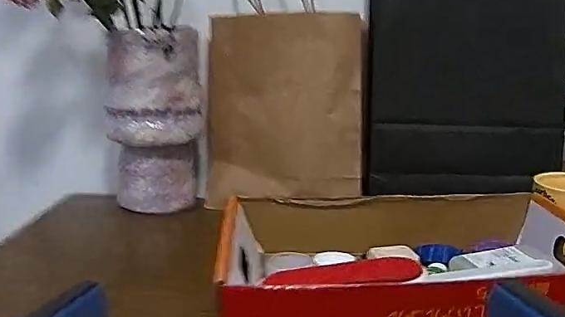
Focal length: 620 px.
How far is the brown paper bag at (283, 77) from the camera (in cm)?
82.7
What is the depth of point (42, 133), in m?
0.894
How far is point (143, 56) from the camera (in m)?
0.740
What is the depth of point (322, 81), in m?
0.793
